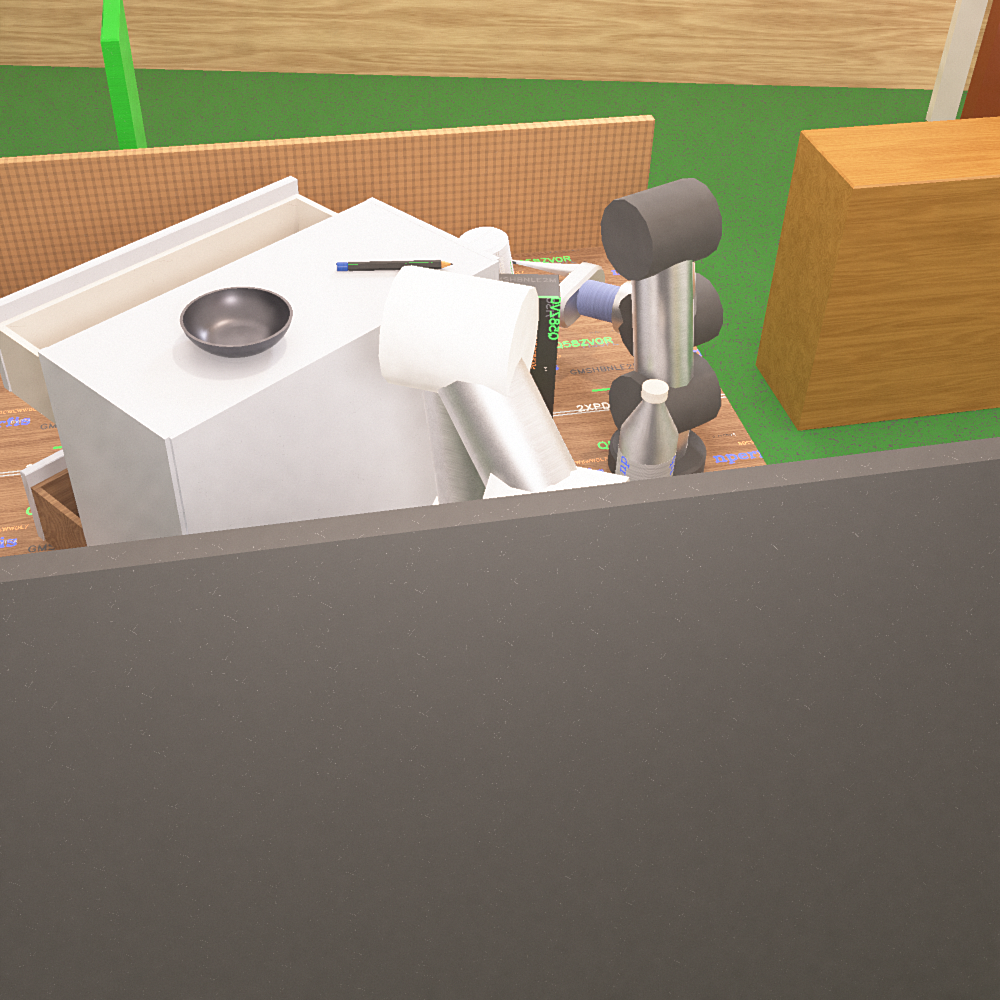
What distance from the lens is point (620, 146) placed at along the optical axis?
2009mm

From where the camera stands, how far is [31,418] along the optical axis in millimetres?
1717

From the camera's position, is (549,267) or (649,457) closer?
(649,457)

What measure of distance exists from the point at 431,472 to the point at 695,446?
39.3 cm

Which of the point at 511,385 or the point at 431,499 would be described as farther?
the point at 431,499

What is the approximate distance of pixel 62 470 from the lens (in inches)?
58.53

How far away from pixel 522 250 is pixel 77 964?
57.42 inches

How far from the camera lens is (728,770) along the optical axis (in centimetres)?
90.6

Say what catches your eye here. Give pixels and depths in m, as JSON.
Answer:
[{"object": "bowl", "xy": [237, 321], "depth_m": 1.253}]

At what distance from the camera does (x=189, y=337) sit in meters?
1.186

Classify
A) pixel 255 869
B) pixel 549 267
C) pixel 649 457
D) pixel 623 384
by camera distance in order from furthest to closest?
pixel 549 267 → pixel 623 384 → pixel 649 457 → pixel 255 869

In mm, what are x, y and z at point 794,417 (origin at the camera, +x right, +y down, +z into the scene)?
(695, -195, 2950)

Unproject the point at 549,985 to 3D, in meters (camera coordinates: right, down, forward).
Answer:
(0.042, 0.410, 1.057)

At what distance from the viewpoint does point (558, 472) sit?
3.422 feet

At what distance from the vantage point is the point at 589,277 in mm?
1770

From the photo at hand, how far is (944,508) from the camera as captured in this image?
0.771 m

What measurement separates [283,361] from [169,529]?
19.5cm

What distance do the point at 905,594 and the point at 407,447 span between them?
698mm
